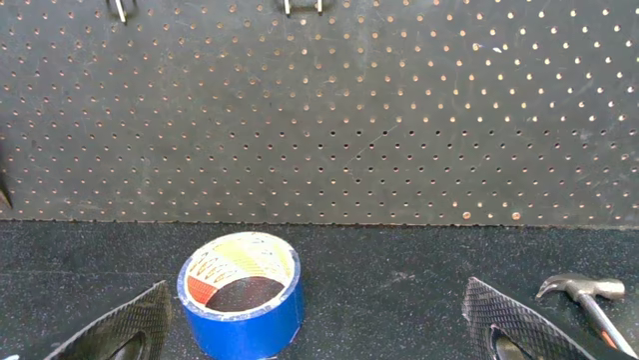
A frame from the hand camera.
Prompt: to get to the hammer seen at 582,286, which way does the gripper go and how far on each axis
No need to be exact.
Response: Right 211 mm, down 123 mm, forward 121 mm

Prompt: The pegboard seen at 409,111, left of the hand or right of it?
Response: Right

Prompt: How far forward must the end effector still travel before its fingertips draw level with the tape roll seen at 238,279? No need to be exact.
Response: 150 mm

Prompt: does the gripper need to shift left to line up with the tape roll seen at 238,279
Answer yes or no.
Response: Yes

Prompt: How far should I advance the hand so its fingertips are level with the pegboard seen at 409,111? No need to be exact.
Response: 240 mm

